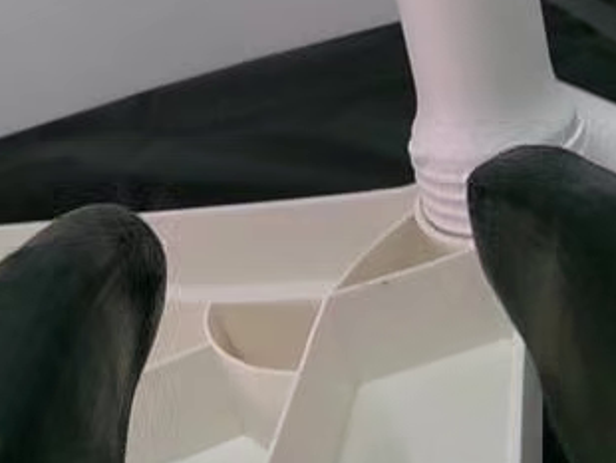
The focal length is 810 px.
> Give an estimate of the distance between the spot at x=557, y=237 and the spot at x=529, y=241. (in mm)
About 5 mm
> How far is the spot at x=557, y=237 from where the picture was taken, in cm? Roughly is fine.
About 8 cm
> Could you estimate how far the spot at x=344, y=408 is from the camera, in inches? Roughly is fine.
About 8 in
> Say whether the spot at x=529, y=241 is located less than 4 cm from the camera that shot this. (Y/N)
N
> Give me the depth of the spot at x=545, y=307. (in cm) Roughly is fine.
About 8 cm
